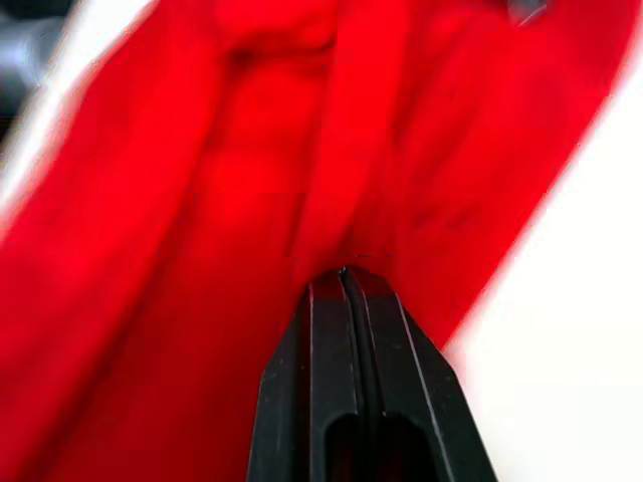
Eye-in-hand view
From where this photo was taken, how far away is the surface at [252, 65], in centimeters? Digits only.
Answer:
13.4
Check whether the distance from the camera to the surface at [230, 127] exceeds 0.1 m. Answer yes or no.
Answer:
yes
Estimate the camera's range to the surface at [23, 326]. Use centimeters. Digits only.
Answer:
12.0
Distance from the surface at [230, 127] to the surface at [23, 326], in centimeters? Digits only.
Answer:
9.1
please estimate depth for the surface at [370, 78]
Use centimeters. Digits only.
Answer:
11.5
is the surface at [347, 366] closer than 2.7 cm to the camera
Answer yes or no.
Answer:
no
